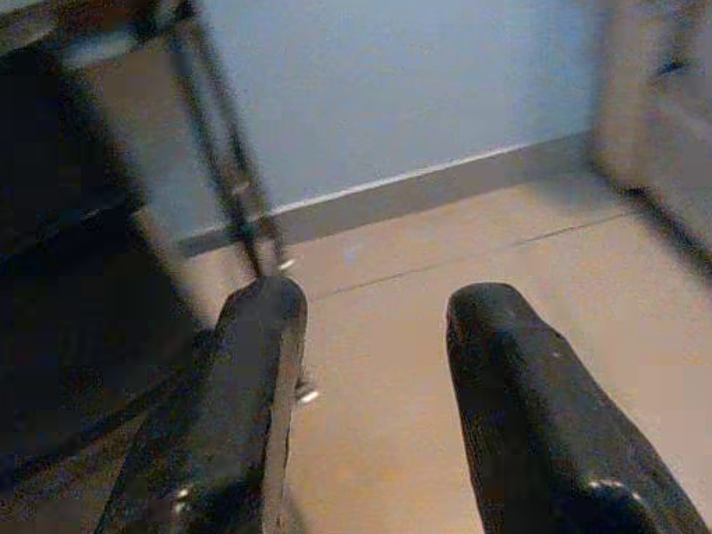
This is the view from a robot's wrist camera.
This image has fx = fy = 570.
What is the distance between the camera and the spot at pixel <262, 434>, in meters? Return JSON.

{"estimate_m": 0.062}

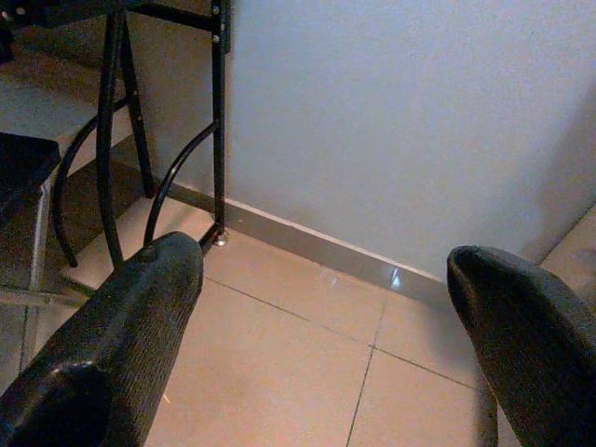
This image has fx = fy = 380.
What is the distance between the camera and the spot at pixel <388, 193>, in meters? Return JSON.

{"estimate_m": 0.806}

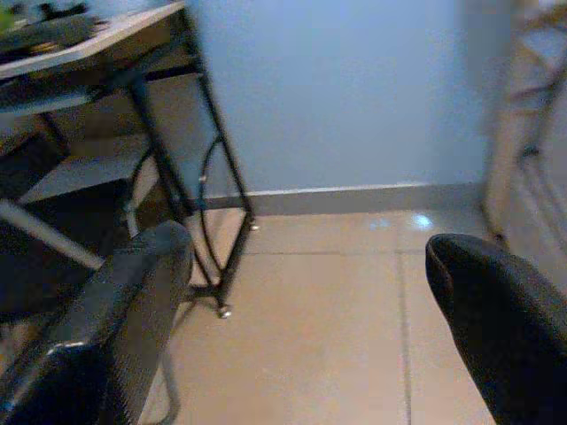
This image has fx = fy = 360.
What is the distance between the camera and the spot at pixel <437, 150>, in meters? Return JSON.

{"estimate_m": 0.967}

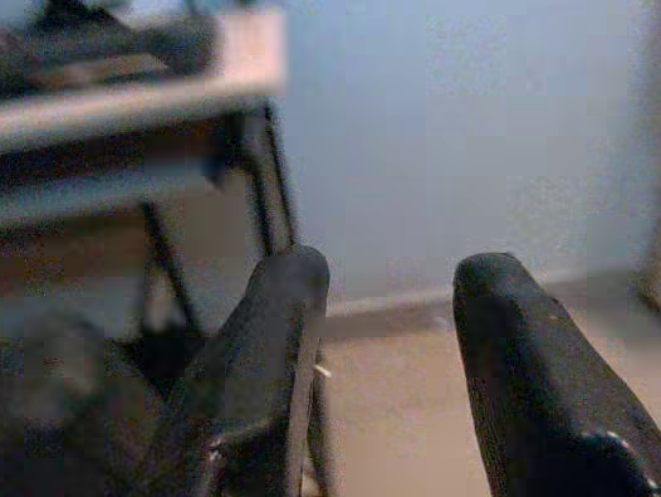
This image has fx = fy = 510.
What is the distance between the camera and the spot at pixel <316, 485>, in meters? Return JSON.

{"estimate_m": 0.841}

